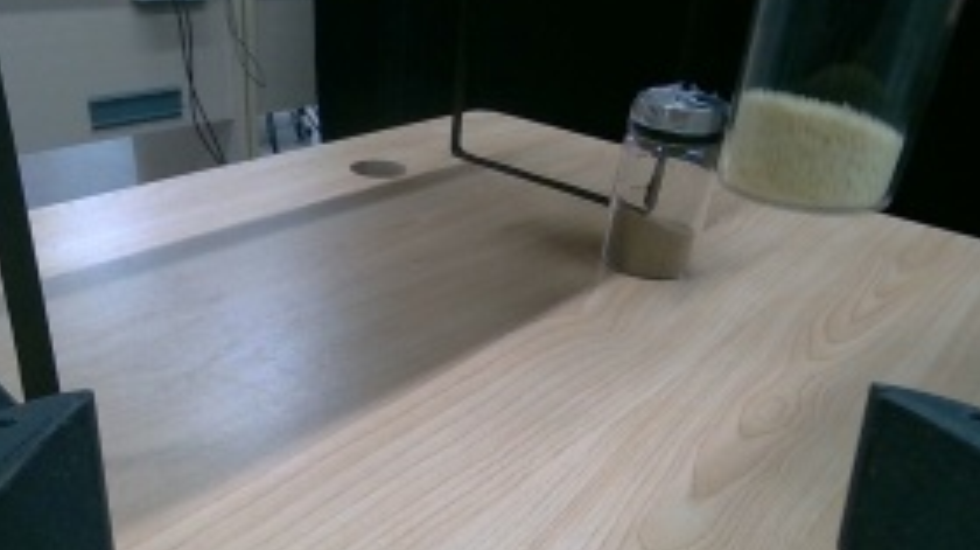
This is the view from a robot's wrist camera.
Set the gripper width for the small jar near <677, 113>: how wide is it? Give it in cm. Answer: 5.9
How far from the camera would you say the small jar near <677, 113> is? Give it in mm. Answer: 457
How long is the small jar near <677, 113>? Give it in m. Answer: 0.119
